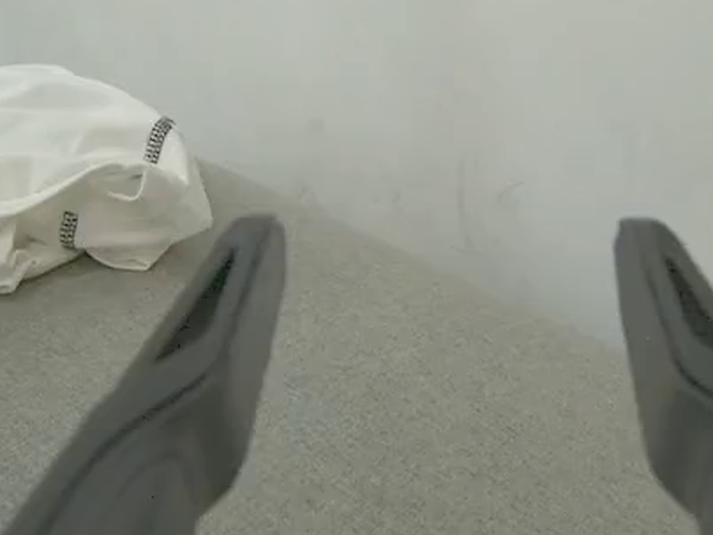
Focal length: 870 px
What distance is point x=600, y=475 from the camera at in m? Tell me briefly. 0.328 m or so.
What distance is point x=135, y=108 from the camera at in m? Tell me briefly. 0.457 m or so.
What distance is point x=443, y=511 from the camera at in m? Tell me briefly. 0.305 m or so.
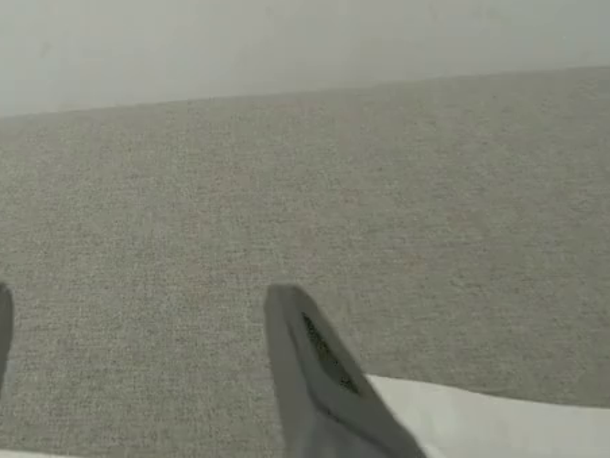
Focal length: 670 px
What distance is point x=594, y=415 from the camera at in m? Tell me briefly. 0.211 m or so.
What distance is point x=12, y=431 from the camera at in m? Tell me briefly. 0.191 m or so.
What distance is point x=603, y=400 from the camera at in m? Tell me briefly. 0.224 m or so.
